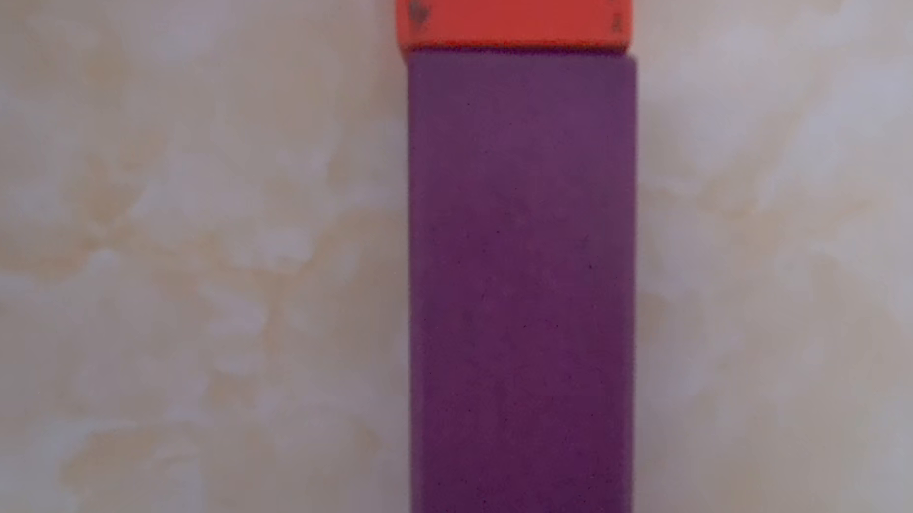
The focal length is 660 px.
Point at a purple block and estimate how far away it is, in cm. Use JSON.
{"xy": [522, 124], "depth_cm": 8.1}
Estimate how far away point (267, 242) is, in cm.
9.5
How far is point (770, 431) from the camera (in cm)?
10.1
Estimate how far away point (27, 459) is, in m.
0.094
